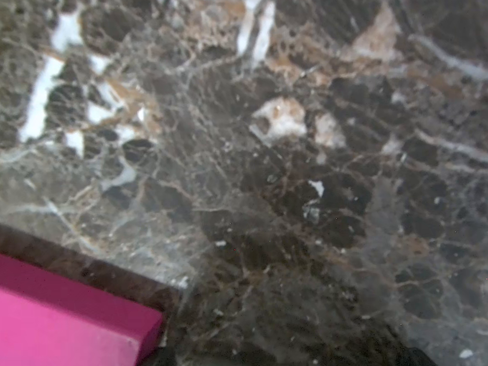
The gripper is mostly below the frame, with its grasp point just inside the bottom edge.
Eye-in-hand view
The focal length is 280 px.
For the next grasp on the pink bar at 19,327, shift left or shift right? left
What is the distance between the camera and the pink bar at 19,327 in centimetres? 8.0 cm
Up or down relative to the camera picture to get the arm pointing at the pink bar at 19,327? up
